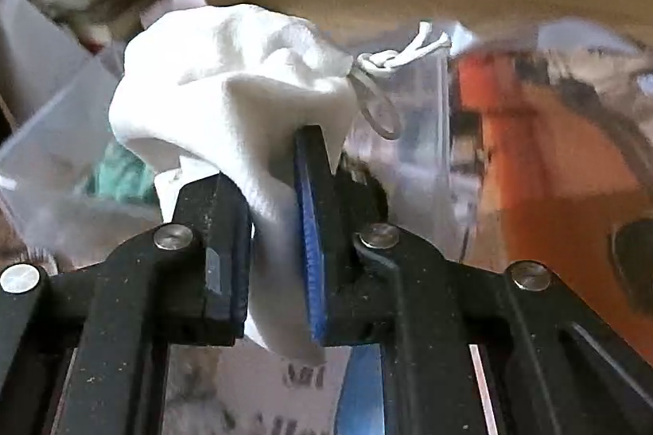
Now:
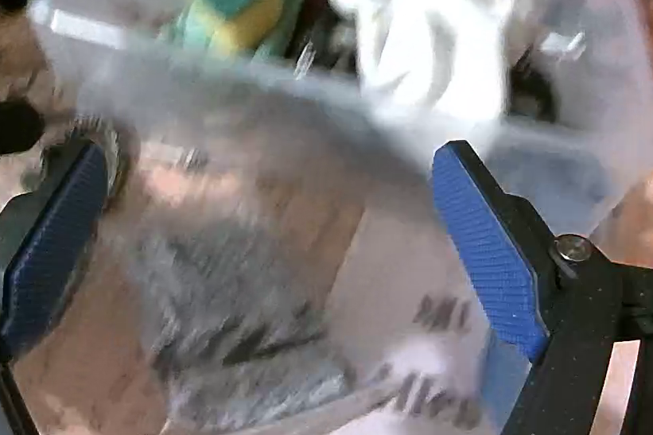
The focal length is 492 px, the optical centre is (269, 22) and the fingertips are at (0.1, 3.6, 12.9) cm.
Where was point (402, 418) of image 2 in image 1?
out of view
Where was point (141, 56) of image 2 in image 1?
[68, 201]
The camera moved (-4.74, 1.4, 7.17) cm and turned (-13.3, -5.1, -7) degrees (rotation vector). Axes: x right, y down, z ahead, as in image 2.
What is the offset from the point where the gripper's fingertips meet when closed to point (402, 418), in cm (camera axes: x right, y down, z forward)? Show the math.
Same point in image 1: out of view, so can't triangulate
Depth by eye: about 12.0 cm
Right of the camera: about 4.5 cm
Down from the camera: about 13.2 cm
From the fingertips = (right, down, depth) - fingertips = (4.5, 13.2, 12.0) - (0.1, 3.6, 12.9) = (4.4, 9.6, -0.9) cm
Would closing now pinch that exact spot? no
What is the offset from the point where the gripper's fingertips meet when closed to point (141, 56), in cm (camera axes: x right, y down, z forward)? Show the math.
Same point in image 1: (68, 201)
Lens distortion: too large to triangulate
Depth by eye: about 18.6 cm
Right of the camera = (x - centre x) * depth / focal length = (141 - 269) * 18.6 / 492 = -4.8 cm
Down from the camera = (y - centre y) * depth / focal length = (56 - 22) * 18.6 / 492 = 1.3 cm
From the fingertips = (right, down, depth) - fingertips = (-4.8, 1.3, 18.6) - (0.1, 3.6, 12.9) = (-4.9, -2.3, 5.7) cm
Would closing now pinch that exact spot? no
